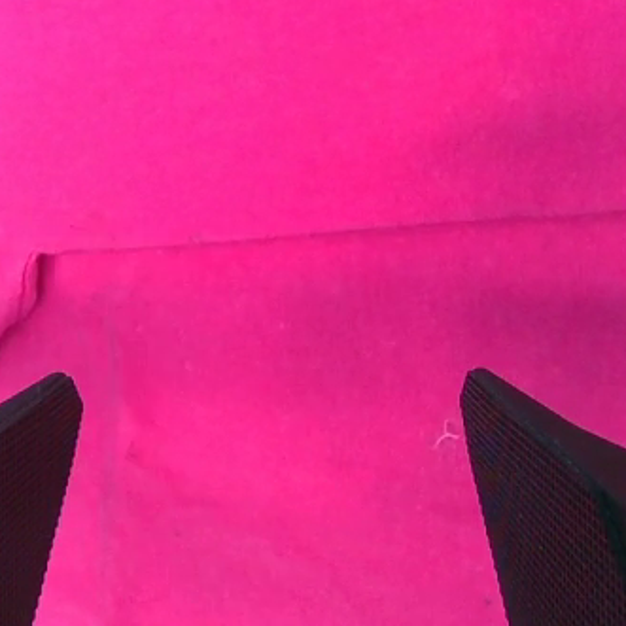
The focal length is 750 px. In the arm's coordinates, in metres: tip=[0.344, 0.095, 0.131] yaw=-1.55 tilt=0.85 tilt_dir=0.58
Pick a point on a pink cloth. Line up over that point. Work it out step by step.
Pink cloth: pixel (388, 114)
Going straight down, the gripper lands at: (457, 292)
Offset right in the picture ≈ -0.024 m
Offset up in the picture ≈ 0.058 m
Picture right, in the arm's axes = (cos(yaw), sin(yaw)) = (cos(-1.55), sin(-1.55)) = (0.021, -1.000)
Picture up, in the arm's axes = (-sin(yaw), cos(yaw)) = (1.000, 0.021)
Move = offset right × picture right + offset up × picture up = -0.024 × (0.021, -1.000) + 0.058 × (1.000, 0.021) = (0.057, 0.025) m
New position = tip + move = (0.344, 0.095) + (0.057, 0.025) = (0.401, 0.120) m
Length of the move = √(0.057² + 0.025²) = 0.062 m
Already lined up (within 0.02 m)? 0.062 ≥ 0.02, so no
